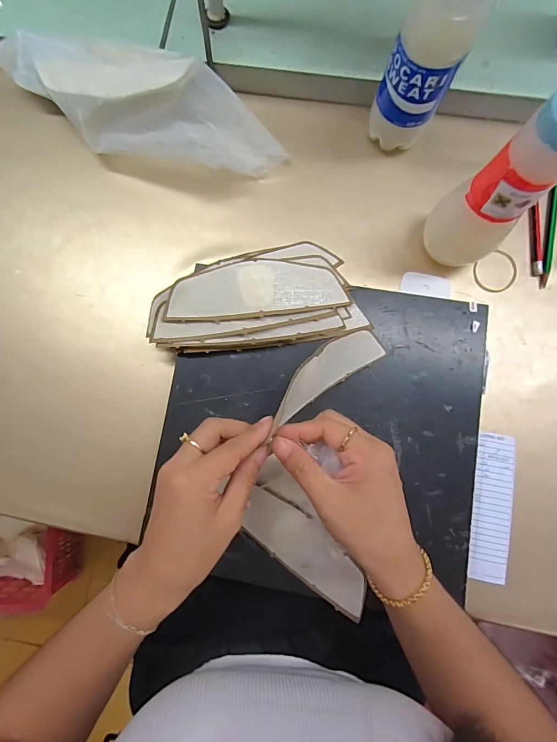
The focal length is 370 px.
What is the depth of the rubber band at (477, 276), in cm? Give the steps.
Endpoints: (472, 270), (518, 270)
True span: about 4.9 cm
Apparent span = 518 - 472 = 46 px
Distance = focal length * true span / apparent span = 370 * 4.9 / 46 = 39.4 cm
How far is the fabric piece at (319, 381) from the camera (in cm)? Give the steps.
Endpoints: (269, 437), (385, 352)
True span: about 12.8 cm
Apparent span = sqrt((385 - 269)^2 + (437 - 352)^2) = 144 px
Distance = focal length * true span / apparent span = 370 * 12.8 / 144 = 32.9 cm
